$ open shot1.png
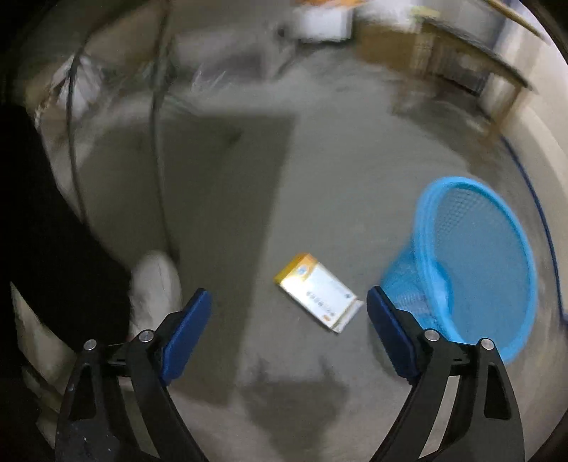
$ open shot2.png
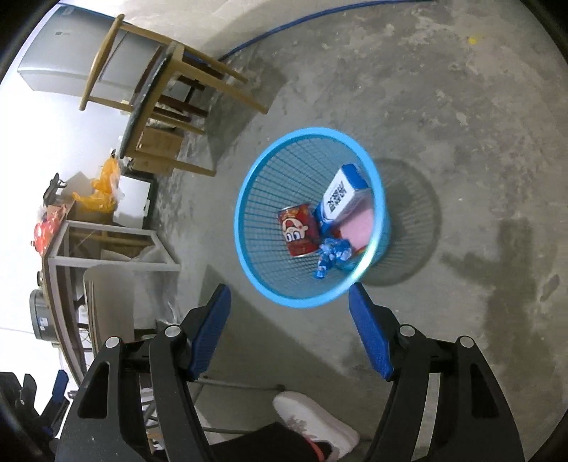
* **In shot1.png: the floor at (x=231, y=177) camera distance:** 423 mm
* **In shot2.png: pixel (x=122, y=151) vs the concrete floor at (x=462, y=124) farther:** pixel (x=122, y=151)
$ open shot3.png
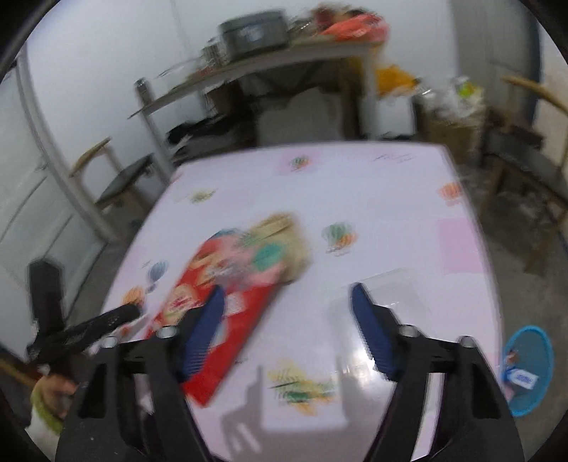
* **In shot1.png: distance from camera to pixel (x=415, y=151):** 467 mm
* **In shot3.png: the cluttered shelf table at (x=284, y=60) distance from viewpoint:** 556 mm
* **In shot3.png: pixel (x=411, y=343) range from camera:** 64 mm
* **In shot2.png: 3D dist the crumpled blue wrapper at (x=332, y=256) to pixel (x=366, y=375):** 286 mm
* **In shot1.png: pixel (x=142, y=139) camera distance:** 470 mm
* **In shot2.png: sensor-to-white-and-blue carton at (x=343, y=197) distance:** 318 mm
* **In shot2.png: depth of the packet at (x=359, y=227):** 355 mm
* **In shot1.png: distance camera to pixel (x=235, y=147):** 460 mm
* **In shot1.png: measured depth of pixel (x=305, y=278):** 329 mm
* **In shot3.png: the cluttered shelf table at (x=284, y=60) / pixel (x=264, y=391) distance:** 825 mm
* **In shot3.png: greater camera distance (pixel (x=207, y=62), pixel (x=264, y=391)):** pixel (x=207, y=62)
